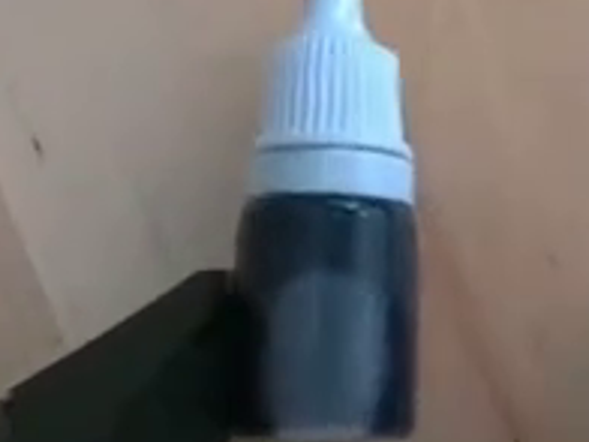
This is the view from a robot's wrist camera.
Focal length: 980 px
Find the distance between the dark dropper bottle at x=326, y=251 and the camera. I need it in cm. 8.9cm
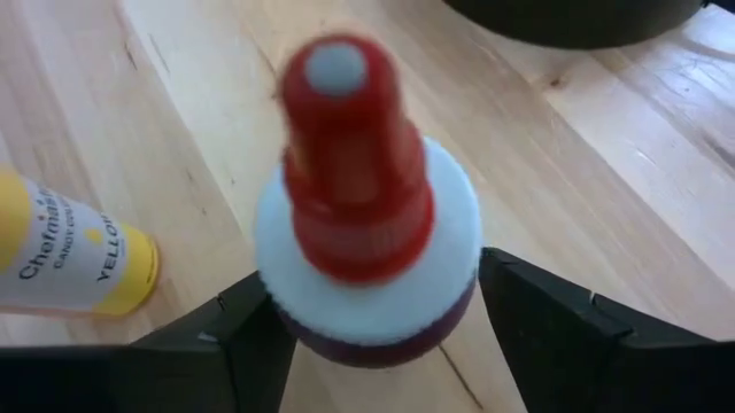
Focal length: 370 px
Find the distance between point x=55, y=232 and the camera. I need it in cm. 9.4cm
